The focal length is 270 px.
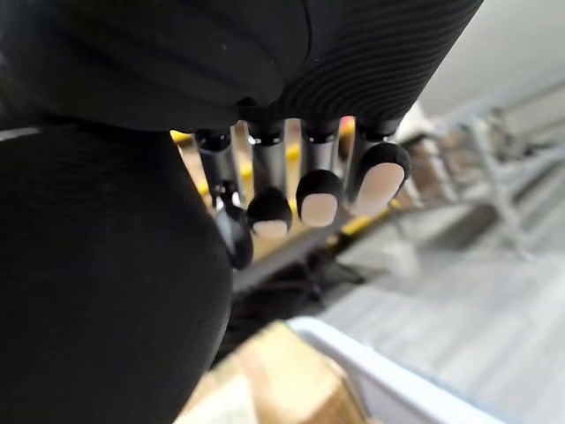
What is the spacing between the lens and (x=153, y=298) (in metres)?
0.07

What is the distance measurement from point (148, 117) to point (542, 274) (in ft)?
4.41

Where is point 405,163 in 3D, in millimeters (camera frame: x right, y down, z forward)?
(51, -23, 106)

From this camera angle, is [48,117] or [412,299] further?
[412,299]

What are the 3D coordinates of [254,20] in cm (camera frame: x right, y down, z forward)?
(-0.5, -4.4, 5.9)

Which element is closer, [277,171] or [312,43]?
[312,43]

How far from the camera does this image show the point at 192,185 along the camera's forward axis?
0.279 ft

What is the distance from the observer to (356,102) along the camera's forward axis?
0.09m

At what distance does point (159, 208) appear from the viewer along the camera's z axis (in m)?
0.07

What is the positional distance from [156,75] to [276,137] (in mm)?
34

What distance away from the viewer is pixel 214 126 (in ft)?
0.27

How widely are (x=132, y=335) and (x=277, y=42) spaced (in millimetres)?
80

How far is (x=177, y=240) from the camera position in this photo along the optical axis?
2.99 inches

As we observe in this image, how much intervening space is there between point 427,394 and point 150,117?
0.717 ft

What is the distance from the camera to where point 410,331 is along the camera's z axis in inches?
39.15

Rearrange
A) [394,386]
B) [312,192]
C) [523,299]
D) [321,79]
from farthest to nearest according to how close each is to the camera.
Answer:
1. [523,299]
2. [394,386]
3. [312,192]
4. [321,79]

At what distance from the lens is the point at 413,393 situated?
180 millimetres

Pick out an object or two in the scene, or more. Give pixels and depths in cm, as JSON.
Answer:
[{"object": "dark shell", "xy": [89, 283], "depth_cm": 6.0}]
